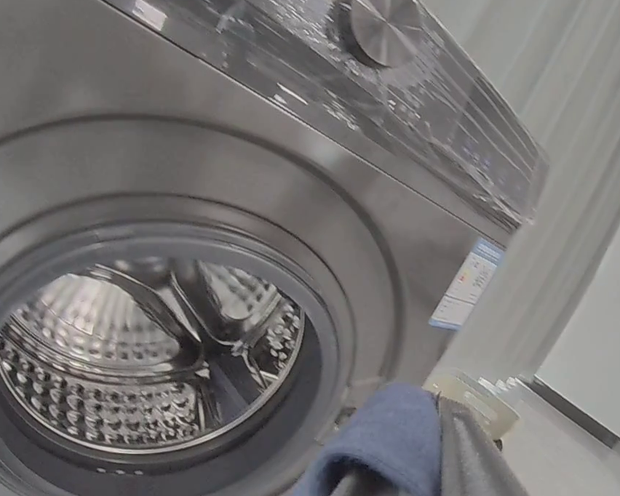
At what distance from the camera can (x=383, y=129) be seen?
258mm

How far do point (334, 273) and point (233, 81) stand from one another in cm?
17.3

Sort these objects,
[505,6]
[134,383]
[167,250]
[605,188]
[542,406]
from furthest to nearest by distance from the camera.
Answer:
[542,406] → [605,188] → [505,6] → [134,383] → [167,250]

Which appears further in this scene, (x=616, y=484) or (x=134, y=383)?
(x=616, y=484)

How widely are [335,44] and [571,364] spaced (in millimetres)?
2559

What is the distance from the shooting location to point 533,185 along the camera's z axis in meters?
0.364

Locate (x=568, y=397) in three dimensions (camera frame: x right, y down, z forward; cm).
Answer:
(156.2, 101.4, 195.8)

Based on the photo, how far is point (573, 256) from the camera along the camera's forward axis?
171.2 cm

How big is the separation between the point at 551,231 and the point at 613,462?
1.375 metres

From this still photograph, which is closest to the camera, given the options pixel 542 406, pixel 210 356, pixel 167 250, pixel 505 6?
pixel 167 250

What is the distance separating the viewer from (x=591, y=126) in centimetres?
128.4

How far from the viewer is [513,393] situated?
2035 mm

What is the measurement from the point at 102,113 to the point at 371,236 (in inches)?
8.25

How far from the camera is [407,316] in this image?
0.373m

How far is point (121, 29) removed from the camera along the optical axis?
0.175m

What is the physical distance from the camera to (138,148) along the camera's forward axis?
0.707ft

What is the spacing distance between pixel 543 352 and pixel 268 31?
2541 mm

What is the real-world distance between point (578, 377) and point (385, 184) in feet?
8.091

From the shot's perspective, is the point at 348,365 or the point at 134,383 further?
the point at 134,383

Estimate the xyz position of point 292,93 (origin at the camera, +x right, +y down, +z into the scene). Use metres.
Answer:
(-0.014, -0.094, 0.224)

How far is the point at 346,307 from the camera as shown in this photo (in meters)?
0.343

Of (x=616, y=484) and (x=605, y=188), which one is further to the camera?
(x=605, y=188)

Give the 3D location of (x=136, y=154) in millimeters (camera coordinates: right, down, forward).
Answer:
(-103, -51, 217)
